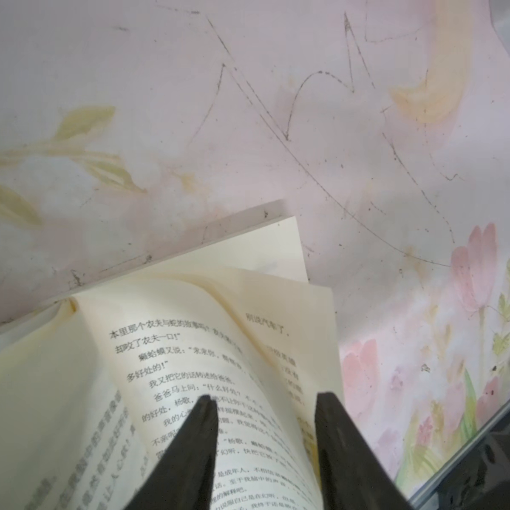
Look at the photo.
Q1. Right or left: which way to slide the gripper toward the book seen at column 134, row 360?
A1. left

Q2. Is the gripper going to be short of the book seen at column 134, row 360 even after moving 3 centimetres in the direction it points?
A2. yes

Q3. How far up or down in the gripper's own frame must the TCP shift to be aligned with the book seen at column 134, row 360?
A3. down: 2.4 centimetres

